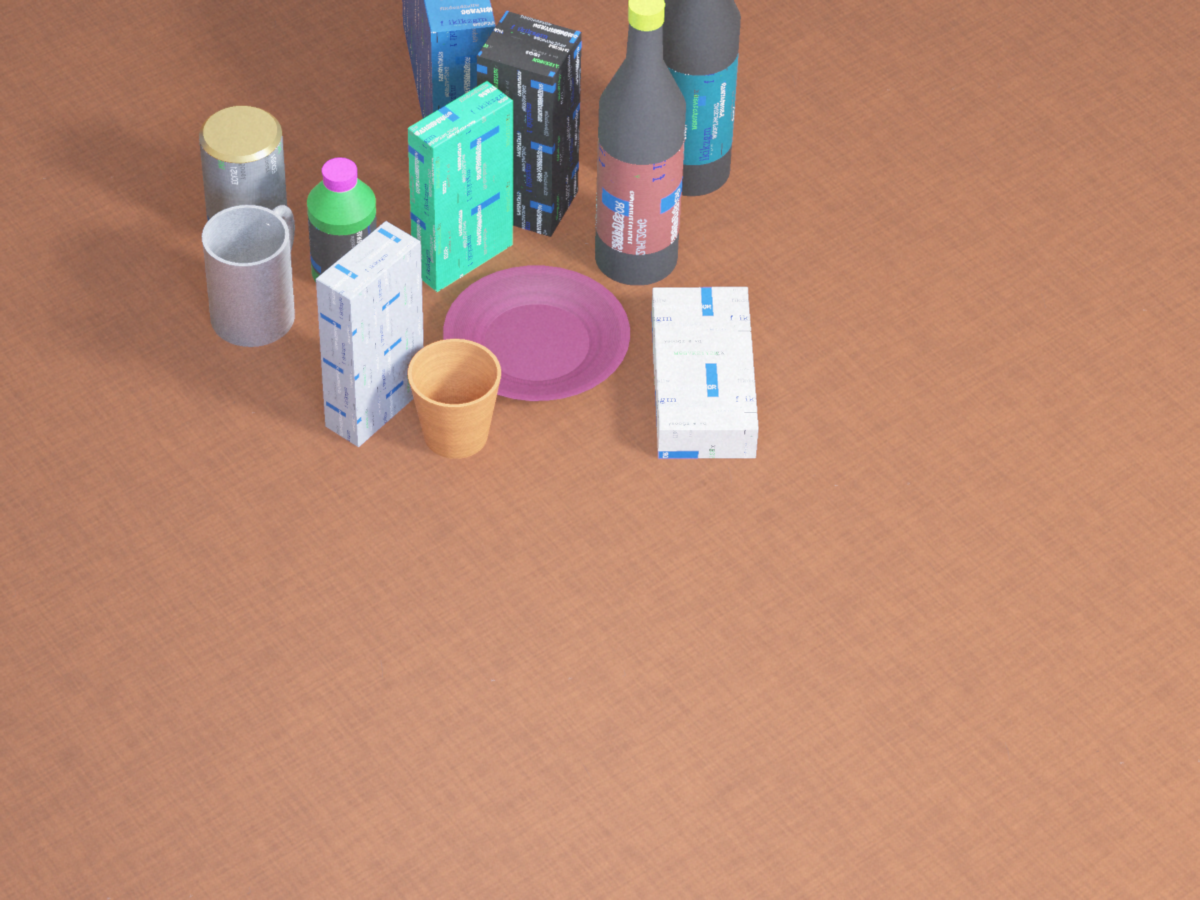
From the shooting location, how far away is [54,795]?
2543 millimetres

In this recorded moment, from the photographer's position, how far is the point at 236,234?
286.1cm

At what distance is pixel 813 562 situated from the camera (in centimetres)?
271.6

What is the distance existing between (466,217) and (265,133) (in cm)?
19.6

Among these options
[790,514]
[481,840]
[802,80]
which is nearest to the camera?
[481,840]

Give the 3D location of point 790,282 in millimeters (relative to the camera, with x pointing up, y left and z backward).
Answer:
(152, -173, -2935)

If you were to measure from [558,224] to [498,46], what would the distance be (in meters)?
0.204

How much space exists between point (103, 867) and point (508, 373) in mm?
605

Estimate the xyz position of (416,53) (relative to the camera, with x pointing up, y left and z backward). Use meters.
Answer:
(0.374, 0.173, -3.051)

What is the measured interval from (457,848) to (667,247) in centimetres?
65.1

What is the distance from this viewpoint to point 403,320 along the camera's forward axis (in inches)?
108.06

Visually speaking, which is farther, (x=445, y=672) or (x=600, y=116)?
(x=600, y=116)

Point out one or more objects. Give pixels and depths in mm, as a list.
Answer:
- mug (250,273): 2799 mm

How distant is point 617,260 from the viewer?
114.57 inches

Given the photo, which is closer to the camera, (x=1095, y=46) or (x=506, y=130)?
(x=506, y=130)

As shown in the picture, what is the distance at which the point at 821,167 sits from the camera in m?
3.036

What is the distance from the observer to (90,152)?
9.938ft

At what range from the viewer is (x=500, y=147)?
9.363 feet
